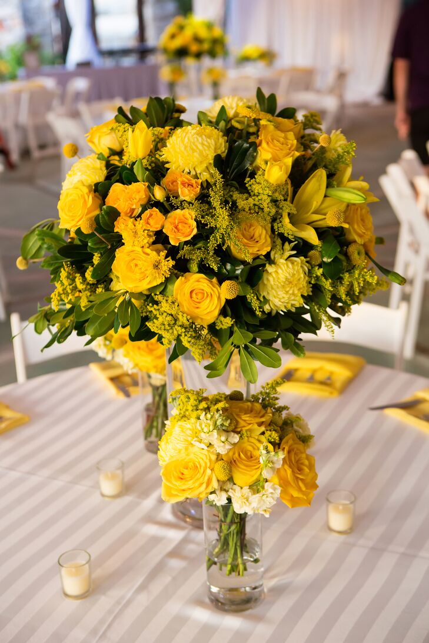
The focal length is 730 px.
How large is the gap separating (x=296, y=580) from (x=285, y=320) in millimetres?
479

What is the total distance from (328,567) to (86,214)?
766 millimetres

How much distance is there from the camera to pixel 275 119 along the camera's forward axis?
1235 mm

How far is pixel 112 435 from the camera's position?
1.80 m

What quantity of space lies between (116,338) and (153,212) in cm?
52

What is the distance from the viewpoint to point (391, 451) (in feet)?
5.57

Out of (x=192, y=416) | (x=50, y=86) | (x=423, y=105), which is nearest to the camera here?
(x=192, y=416)

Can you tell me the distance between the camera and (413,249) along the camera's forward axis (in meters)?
3.90

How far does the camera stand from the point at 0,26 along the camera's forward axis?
1123cm

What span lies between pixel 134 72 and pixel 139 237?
9718 mm

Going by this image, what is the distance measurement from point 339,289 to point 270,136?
0.87 ft

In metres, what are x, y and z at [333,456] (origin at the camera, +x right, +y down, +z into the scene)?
(0.28, 0.31, 1.69)

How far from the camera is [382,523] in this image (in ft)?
4.77

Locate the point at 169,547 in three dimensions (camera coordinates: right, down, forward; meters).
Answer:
(-0.09, 0.43, 1.40)

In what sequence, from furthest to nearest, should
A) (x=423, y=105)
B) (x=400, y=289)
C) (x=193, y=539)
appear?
(x=423, y=105) → (x=400, y=289) → (x=193, y=539)

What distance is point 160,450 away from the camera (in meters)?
1.12

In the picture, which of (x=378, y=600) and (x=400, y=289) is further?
(x=400, y=289)

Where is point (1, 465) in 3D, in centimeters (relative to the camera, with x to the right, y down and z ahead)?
(-49, 33, 168)

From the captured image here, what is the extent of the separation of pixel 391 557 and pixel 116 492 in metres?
0.58

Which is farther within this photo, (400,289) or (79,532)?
(400,289)

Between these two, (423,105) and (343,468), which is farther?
(423,105)

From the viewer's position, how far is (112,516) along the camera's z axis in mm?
1501

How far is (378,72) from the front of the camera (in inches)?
526
